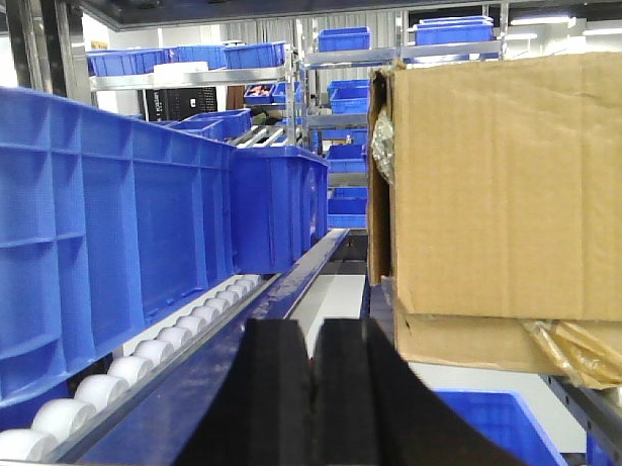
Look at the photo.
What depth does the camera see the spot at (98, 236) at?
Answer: 0.346 metres
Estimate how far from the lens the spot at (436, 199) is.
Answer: 0.322 metres
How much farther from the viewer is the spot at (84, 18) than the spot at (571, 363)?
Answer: 0.670 metres
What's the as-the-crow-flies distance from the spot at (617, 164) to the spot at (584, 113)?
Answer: 0.036 metres
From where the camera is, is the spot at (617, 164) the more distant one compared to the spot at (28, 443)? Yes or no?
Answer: yes
